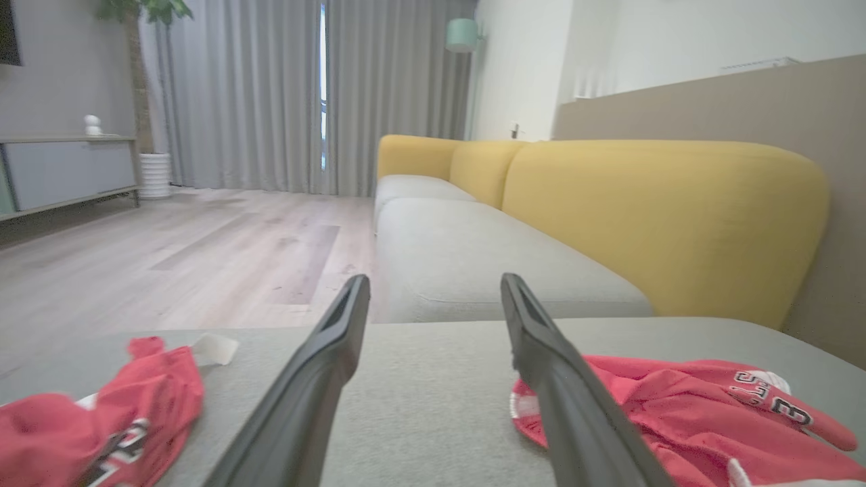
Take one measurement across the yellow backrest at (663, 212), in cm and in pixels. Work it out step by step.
Physical size ≈ 40.5 cm
Opposite edges: (653, 305), (672, 141)
Apparent size = sqrt((672 - 653)^2 + (305 - 141)^2) = 165 px
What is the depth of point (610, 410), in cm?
6.1
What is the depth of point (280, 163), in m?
3.385
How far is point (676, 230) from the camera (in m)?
0.718
